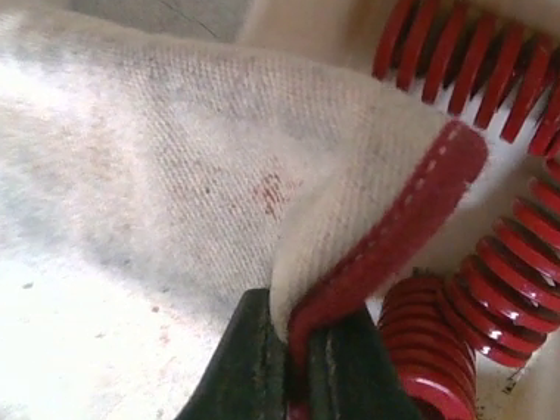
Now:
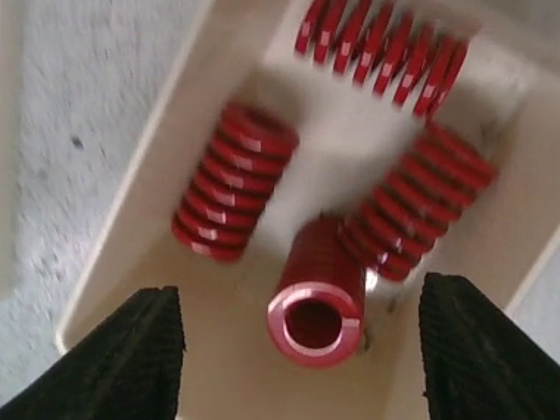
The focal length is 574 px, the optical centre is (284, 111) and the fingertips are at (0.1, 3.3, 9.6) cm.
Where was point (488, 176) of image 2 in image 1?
out of view
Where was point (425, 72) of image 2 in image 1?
[543, 97]
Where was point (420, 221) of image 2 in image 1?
[545, 290]
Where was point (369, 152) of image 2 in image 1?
[472, 196]
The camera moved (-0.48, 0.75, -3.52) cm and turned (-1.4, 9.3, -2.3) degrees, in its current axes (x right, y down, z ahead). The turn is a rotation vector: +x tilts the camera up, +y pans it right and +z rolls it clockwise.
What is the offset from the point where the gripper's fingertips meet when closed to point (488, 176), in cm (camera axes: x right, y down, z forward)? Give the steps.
Match in image 1: out of view, so can't triangulate
Estimated depth ≈ 18.9 cm
Right of the camera = (x - centre x) * depth / focal length = (488 - 284) * 18.9 / 574 = 6.7 cm
Down from the camera = (y - centre y) * depth / focal length = (176 - 111) * 18.9 / 574 = 2.1 cm
Offset = (right, down, depth) - fingertips = (6.7, 2.1, 18.9) - (0.1, 3.3, 9.6) = (6.6, -1.2, 9.3) cm
Would the fingertips close on that exact spot? no
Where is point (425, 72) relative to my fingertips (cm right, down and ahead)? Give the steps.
Match in image 1: (543, 97)
Lens distortion: small
With the camera's turn undone = (543, 97) rotated by (1.4, -9.3, 2.3) degrees = (438, 92)
Disparity in y = 92 - 72 = 20 px
Pixels from centre = 92 - 111 = -19 px
Depth = (focal length * move down - pixels from centre * move ahead) / disparity = (574 * 0.75 - (-19) * (-3.52)) / 20 = (430.5 - 66.88) / 20 = 363.62 / 20 = 18.2 cm
Right of the camera = (x - centre x) * depth / focal length = (425 - 284) * 18.2 / 574 = 4.5 cm
Down from the camera = (y - centre y) * depth / focal length = (72 - 111) * 18.2 / 574 = -1.2 cm
Offset = (right, down, depth) - fingertips = (4.5, -1.2, 18.2) - (0.1, 3.3, 9.6) = (4.4, -4.5, 8.6) cm
Would the fingertips close on that exact spot? no
